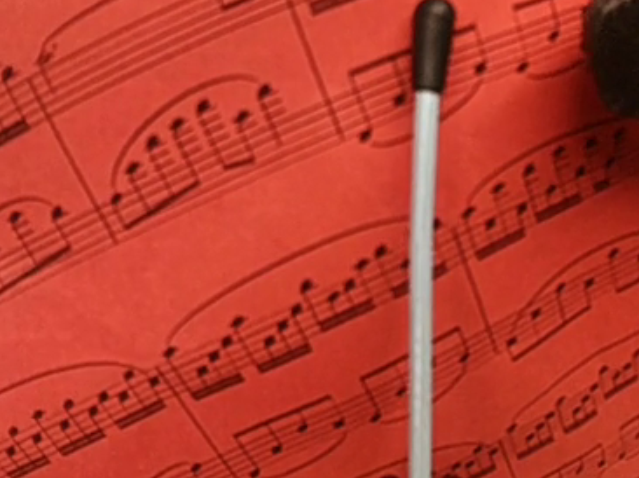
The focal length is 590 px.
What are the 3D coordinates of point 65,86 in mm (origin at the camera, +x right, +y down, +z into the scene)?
(-34, -20, 72)

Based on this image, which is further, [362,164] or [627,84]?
[362,164]

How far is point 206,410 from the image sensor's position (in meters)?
0.091

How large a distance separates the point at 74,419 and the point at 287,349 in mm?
36

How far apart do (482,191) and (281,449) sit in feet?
0.178

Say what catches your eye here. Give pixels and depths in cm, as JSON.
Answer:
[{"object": "red sheet", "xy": [189, 199], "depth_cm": 8.1}]

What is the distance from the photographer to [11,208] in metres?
0.076

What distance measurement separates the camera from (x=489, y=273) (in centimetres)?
9.6

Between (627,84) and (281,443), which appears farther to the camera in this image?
(281,443)

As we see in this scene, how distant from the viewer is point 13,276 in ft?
0.257

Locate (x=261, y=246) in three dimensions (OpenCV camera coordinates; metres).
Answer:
(-0.008, 0.001, 0.085)

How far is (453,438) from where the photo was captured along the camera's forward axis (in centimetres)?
10.5

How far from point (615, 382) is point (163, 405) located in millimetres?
90

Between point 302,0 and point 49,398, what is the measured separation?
0.070 meters

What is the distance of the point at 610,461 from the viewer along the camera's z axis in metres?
0.118

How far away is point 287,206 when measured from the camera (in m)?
0.084

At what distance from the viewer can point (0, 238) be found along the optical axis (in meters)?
0.077
